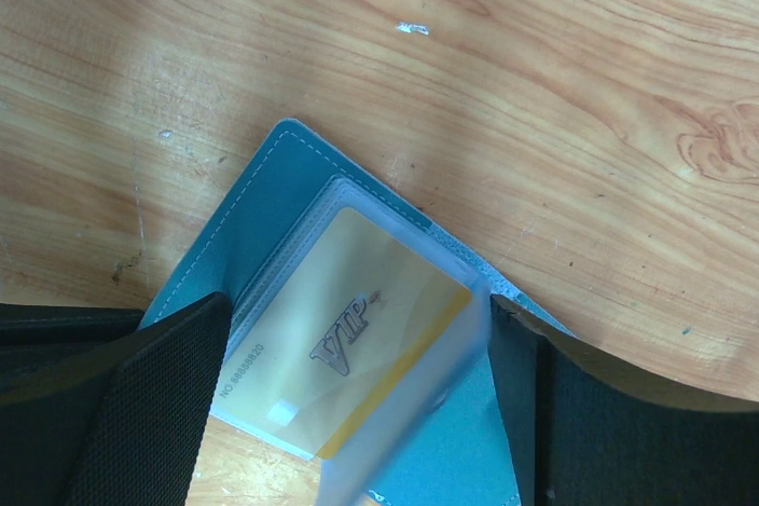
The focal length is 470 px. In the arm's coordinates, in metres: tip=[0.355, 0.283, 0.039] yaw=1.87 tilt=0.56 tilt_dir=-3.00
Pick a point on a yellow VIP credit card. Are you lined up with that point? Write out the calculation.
Yellow VIP credit card: at (366, 303)
Spot straight below the gripper: (357, 303)
Gap right in the picture ≈ 0.002 m
Gap up in the picture ≈ -0.001 m
Picture right, in the arm's axes = (cos(yaw), sin(yaw)) = (cos(1.87), sin(1.87)) = (-0.295, 0.956)
Picture up, in the arm's axes = (-sin(yaw), cos(yaw)) = (-0.956, -0.295)
Move = gap right × picture right + gap up × picture up = 0.002 × (-0.295, 0.956) + (-0.001) × (-0.956, -0.295) = (0.000, 0.002) m
New position = tip + move = (0.355, 0.283) + (0.000, 0.002) = (0.355, 0.285) m
Distance to move = √(0.000² + 0.002²) = 0.002 m
Lined up (within 0.02 m)? 0.002 < 0.02, so yes
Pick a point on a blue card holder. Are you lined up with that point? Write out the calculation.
Blue card holder: at (449, 468)
Spot straight below the gripper: (357, 303)
Gap right in the picture ≈ 0.033 m
Gap up in the picture ≈ -0.069 m
Picture right, in the arm's axes = (cos(yaw), sin(yaw)) = (cos(1.87), sin(1.87)) = (-0.295, 0.956)
Picture up, in the arm's axes = (-sin(yaw), cos(yaw)) = (-0.956, -0.295)
Move = gap right × picture right + gap up × picture up = 0.033 × (-0.295, 0.956) + (-0.069) × (-0.956, -0.295) = (0.056, 0.052) m
New position = tip + move = (0.355, 0.283) + (0.056, 0.052) = (0.411, 0.335) m
Distance to move = √(0.056² + 0.052²) = 0.076 m
Lined up (within 0.02 m)? 0.076 ≥ 0.02, so no
